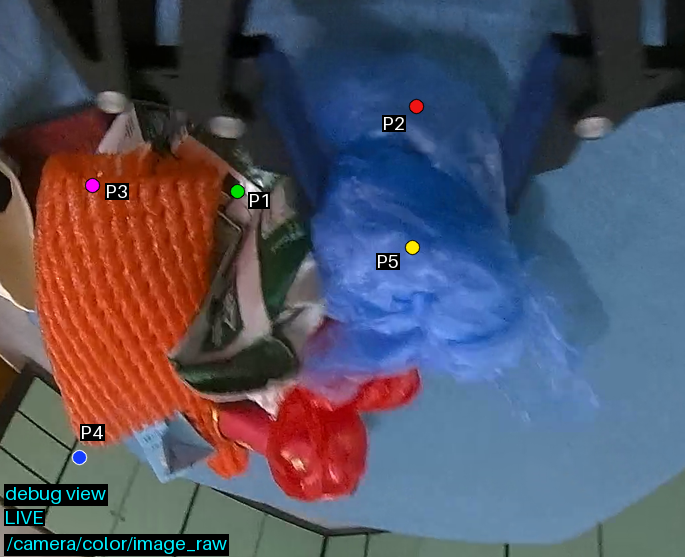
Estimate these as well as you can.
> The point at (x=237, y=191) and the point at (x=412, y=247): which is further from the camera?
the point at (x=237, y=191)
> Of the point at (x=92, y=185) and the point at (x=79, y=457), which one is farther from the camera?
the point at (x=79, y=457)
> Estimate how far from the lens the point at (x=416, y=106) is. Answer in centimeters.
9.7 centimeters
